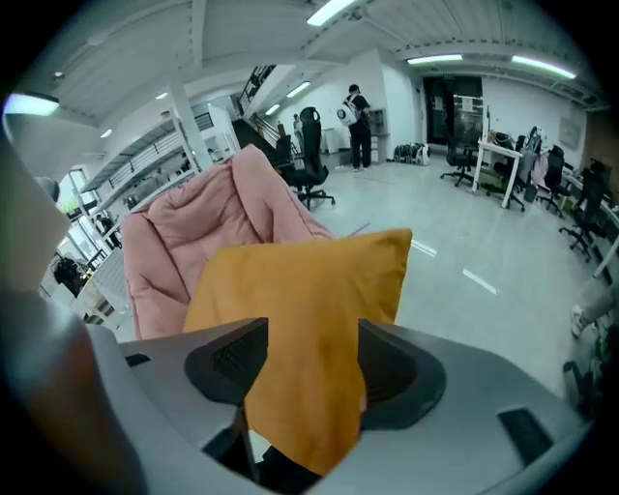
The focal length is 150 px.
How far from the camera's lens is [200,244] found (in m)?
0.459

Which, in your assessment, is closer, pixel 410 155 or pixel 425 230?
pixel 425 230

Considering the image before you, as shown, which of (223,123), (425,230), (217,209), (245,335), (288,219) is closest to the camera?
(245,335)

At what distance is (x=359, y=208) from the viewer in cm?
160.0

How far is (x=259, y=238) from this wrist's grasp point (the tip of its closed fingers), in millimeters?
452

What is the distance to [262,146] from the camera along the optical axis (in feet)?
13.603

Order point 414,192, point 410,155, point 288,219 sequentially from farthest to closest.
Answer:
point 410,155, point 414,192, point 288,219

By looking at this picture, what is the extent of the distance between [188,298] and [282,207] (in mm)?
463

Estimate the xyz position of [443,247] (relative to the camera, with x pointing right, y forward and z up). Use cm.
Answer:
(103.6, 91.5, 1.5)

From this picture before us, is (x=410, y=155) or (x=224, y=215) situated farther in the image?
(x=410, y=155)

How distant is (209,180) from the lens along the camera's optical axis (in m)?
0.439

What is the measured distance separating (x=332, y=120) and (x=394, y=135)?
1.642 meters

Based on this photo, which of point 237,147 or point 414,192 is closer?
point 414,192

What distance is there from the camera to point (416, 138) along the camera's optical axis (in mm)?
2814

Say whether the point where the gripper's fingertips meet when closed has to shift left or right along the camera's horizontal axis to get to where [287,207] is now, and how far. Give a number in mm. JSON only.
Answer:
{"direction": "left", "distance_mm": 60}

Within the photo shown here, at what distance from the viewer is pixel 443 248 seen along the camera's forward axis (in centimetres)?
90.2

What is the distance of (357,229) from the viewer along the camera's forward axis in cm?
132.1

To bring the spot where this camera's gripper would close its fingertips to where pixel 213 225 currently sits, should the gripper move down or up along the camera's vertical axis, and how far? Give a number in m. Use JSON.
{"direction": "up", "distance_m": 0.138}

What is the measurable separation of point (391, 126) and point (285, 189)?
3.649 m

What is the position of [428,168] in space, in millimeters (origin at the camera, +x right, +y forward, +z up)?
(2383, 2262, 1630)

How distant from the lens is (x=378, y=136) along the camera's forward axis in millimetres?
2528

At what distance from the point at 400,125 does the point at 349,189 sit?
250.2 cm

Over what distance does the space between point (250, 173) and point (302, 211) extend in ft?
0.815

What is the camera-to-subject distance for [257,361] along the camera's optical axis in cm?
7.0

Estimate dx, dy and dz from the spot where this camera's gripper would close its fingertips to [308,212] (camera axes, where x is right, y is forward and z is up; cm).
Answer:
(-0.2, 29.2, 15.5)

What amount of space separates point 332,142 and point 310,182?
292.2 cm

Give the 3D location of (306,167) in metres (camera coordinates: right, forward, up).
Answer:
(-0.057, 1.464, 0.883)
